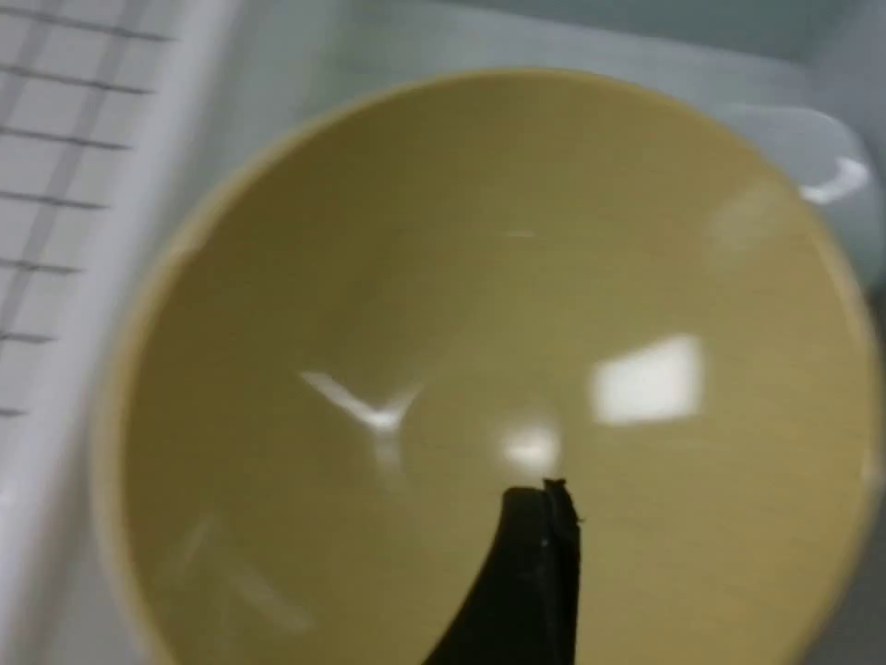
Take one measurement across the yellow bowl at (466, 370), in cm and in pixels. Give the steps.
Physical size ≈ 22.4 cm
Edges: (124, 368), (879, 368)
Size in pixels = 879 - 124 = 755 px
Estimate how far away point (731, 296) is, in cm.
29.4
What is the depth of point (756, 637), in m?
0.235
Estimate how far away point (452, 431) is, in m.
0.331
